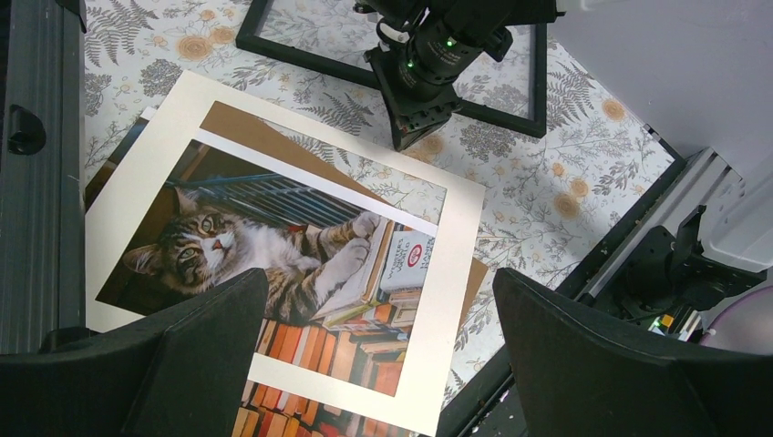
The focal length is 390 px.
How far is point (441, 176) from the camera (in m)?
0.506
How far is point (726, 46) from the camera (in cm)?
55.8
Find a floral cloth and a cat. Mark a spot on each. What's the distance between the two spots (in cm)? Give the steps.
Floral cloth: pixel (564, 181), depth ~ 55.0 cm
Cat: pixel (213, 243), depth ~ 41.1 cm
Difference across the image ~ 43.9 cm
Depth difference = 55.0 - 41.1 = 13.9 cm
Total distance = sqrt(difference across the image**2 + depth difference**2) = sqrt(43.9**2 + 13.9**2) = 46.0 cm
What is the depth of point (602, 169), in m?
0.575
